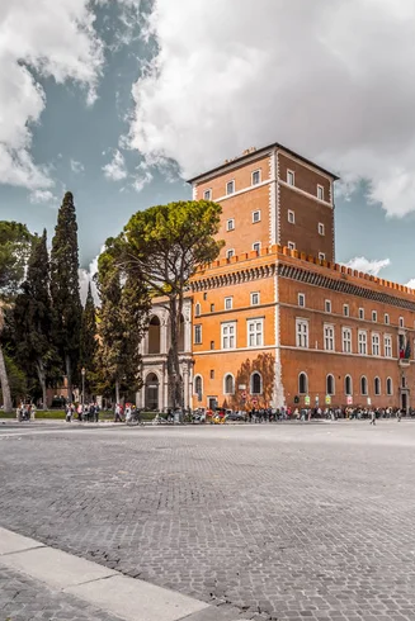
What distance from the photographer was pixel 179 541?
5435mm

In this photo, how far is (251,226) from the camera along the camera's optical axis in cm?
4835

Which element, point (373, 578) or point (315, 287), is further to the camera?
point (315, 287)

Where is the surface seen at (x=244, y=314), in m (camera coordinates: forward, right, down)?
(44.40, 3.12, 0.39)

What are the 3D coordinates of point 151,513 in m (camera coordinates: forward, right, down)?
(6.66, -0.72, 2.64)

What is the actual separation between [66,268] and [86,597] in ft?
138

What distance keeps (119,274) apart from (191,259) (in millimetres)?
5756

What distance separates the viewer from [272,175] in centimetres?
4717

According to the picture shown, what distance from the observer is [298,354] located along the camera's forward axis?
143ft

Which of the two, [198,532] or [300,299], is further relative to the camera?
[300,299]

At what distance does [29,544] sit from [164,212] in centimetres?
3180

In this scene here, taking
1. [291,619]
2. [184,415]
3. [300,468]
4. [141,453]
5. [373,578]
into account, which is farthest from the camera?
[184,415]

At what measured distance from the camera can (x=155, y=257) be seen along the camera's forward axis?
3728 cm

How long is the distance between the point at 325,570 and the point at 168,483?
4705mm

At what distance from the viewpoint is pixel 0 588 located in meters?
4.07

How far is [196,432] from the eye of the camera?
23.6 m

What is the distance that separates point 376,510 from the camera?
7106 mm

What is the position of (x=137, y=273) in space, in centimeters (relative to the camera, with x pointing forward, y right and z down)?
(3862, -515, -275)

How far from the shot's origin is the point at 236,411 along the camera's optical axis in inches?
1635

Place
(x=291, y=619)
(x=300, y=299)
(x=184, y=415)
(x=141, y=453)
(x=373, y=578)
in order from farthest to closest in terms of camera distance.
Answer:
(x=300, y=299) > (x=184, y=415) > (x=141, y=453) > (x=373, y=578) > (x=291, y=619)

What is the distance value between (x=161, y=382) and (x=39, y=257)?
15382 millimetres

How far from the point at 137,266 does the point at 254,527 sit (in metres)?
33.2

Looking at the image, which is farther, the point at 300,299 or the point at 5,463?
the point at 300,299
